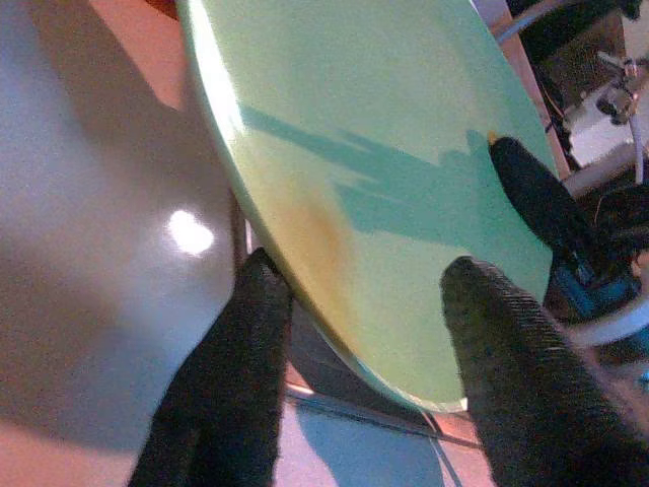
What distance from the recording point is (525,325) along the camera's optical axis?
71 mm

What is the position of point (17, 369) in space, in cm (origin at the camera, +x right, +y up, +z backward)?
(-7.5, -3.0, -9.9)

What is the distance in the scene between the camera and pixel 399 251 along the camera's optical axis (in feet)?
0.459

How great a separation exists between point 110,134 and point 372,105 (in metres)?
0.099

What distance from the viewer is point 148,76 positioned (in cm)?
16.8

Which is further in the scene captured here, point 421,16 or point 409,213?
point 421,16

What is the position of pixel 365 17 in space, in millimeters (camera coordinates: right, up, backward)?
(15, 91, -162)

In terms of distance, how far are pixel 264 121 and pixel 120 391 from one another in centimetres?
8.6

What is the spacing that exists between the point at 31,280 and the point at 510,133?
24.2 centimetres

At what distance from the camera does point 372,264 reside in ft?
0.417

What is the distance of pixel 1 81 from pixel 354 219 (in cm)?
11.9

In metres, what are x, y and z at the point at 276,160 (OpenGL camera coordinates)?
(-0.014, 0.023, -0.109)

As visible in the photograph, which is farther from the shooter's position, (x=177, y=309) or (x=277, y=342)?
(x=177, y=309)

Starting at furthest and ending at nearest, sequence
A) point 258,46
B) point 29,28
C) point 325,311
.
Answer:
point 29,28 → point 258,46 → point 325,311

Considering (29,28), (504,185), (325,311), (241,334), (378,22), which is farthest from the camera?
(504,185)

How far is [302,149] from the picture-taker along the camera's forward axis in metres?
0.120

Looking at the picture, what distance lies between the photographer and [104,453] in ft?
0.358

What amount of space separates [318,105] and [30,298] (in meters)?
0.098

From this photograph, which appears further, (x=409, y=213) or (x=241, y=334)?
(x=409, y=213)

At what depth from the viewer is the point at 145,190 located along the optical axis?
0.509 feet

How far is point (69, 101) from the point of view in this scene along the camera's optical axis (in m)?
0.144

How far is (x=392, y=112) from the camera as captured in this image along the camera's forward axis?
6.45 inches

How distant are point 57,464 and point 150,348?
0.121 feet
